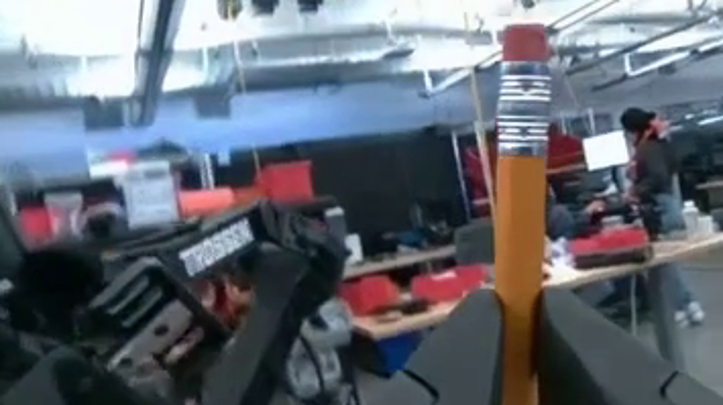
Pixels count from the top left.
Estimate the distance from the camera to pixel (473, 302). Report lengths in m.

0.10 metres.

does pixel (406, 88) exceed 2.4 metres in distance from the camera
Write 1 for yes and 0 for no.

1

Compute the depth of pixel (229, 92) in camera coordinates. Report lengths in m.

4.73 metres.

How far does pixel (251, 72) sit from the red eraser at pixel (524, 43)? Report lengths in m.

4.80 metres.

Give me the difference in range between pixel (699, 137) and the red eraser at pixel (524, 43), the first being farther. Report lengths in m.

4.85 metres.

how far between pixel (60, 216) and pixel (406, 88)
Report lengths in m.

3.17 metres.

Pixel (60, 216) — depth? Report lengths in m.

2.03 metres.

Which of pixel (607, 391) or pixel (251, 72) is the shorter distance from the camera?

Pixel (607, 391).

